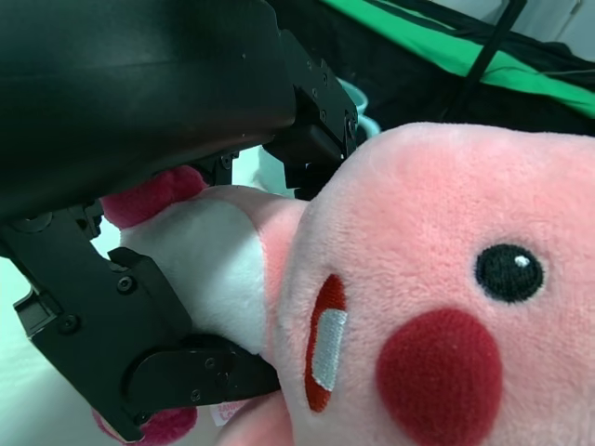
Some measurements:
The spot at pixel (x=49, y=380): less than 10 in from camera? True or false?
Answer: True.
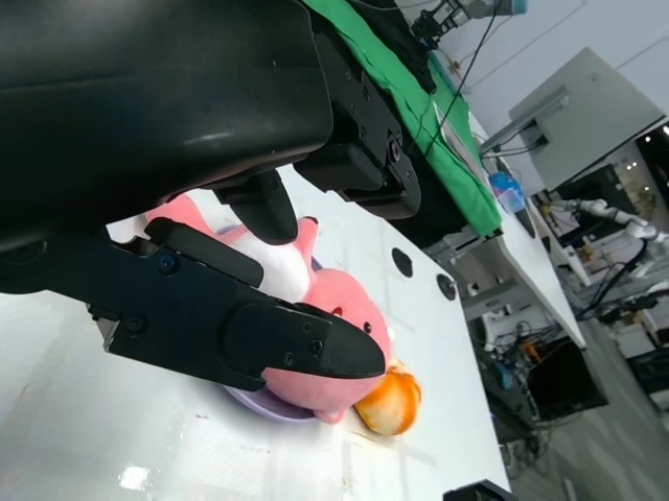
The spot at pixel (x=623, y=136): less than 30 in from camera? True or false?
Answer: False.
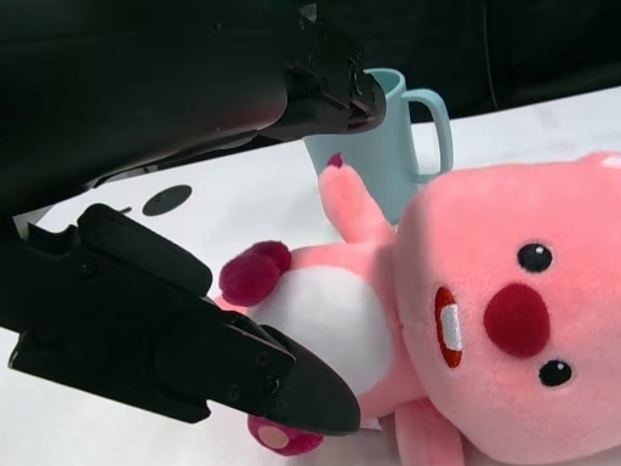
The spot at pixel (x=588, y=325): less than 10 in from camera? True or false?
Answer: True.
